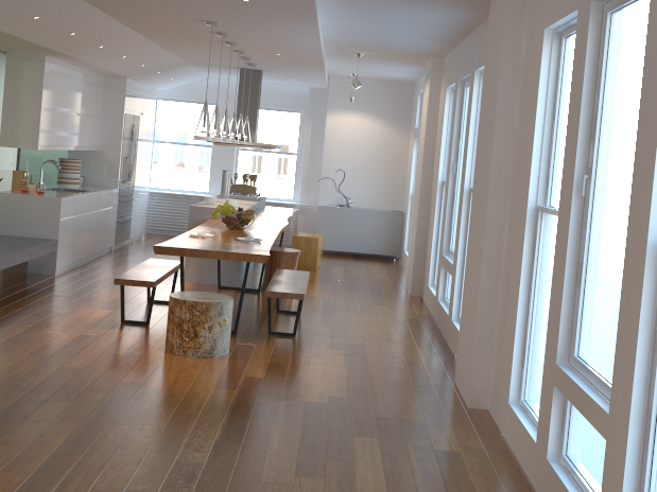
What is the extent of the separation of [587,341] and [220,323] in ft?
10.9

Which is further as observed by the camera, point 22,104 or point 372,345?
point 22,104

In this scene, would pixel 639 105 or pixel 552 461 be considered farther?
pixel 552 461

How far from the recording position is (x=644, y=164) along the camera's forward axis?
10.8 feet

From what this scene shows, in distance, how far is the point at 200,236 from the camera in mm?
8207

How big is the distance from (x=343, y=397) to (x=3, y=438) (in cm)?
210

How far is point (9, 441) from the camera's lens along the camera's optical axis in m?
4.73

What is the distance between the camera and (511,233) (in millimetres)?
5665

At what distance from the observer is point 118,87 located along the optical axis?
1233 cm

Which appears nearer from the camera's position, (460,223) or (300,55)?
(460,223)

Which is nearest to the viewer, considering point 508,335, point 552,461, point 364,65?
point 552,461

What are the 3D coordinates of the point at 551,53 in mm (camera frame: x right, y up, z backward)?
(1247, 1077, -5149)

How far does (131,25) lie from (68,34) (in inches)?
22.1

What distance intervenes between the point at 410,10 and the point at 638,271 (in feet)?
14.7

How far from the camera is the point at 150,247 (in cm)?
1320

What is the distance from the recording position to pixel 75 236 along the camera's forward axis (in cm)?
1069

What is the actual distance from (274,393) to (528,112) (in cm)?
234

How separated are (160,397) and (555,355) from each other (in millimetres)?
2481

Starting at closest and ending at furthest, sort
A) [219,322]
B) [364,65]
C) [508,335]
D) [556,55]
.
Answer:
[556,55] → [508,335] → [219,322] → [364,65]

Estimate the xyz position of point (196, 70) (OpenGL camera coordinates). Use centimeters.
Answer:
(-185, 248, -1329)

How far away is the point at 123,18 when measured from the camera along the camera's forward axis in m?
8.16

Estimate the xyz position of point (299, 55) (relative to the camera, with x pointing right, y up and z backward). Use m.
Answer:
(-0.30, 2.02, -9.89)

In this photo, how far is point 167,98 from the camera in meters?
14.9
